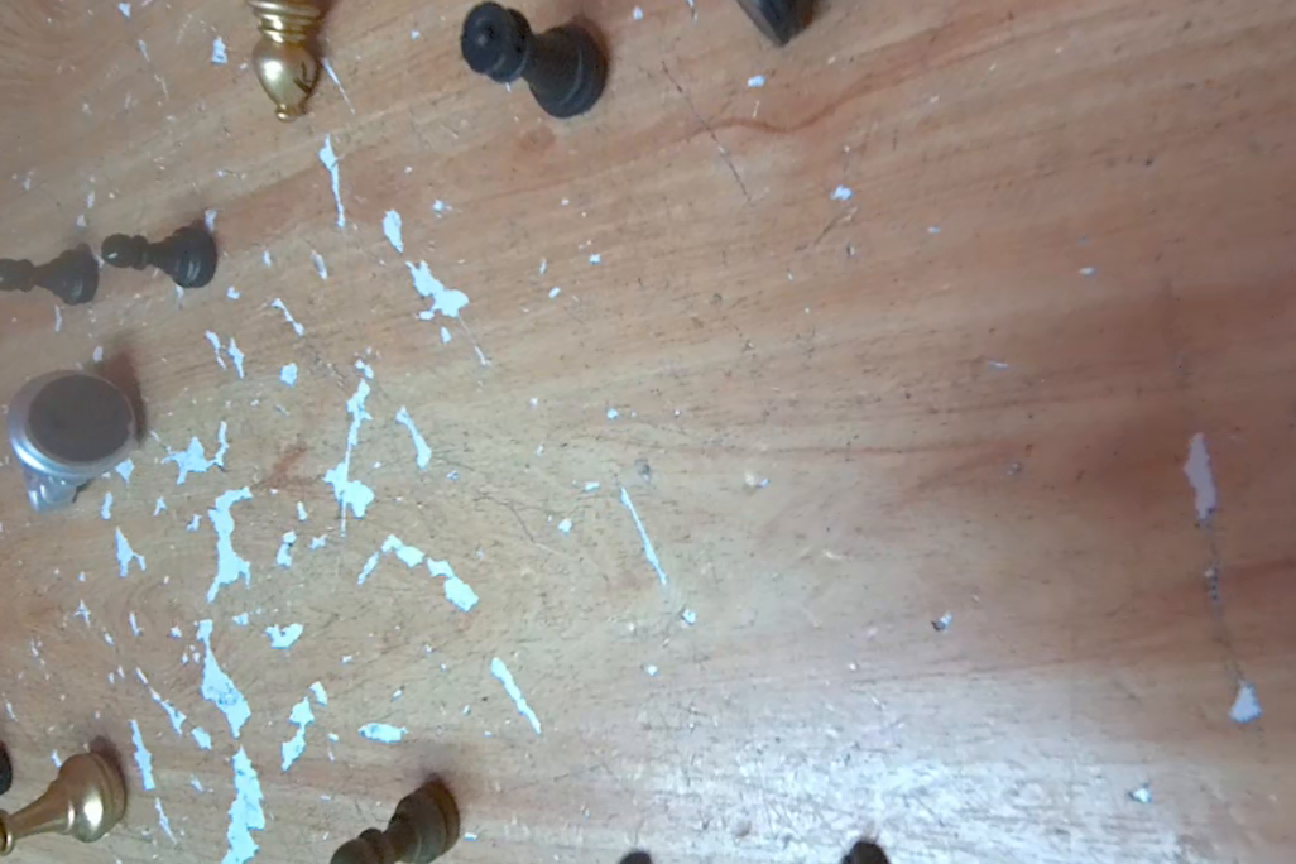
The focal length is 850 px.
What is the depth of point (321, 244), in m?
0.219
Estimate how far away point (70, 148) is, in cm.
26.6
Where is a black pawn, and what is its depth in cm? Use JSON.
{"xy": [507, 53], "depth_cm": 15.7}
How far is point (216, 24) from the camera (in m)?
0.233
